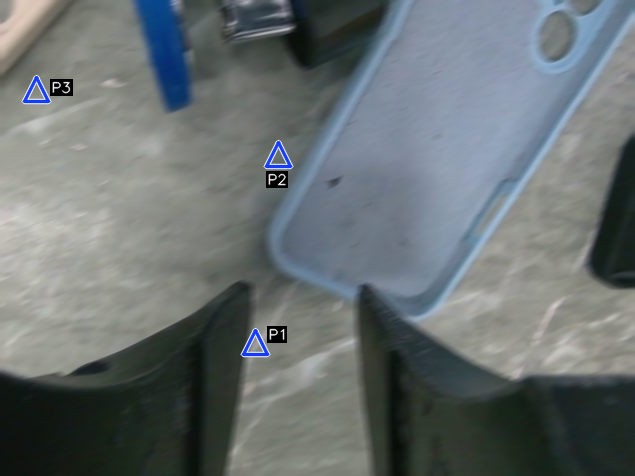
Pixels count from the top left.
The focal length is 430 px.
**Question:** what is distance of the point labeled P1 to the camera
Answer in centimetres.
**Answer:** ~17.2 cm

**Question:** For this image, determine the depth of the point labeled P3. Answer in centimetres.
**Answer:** ~12.1 cm

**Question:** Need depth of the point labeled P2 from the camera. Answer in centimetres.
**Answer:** ~14.5 cm

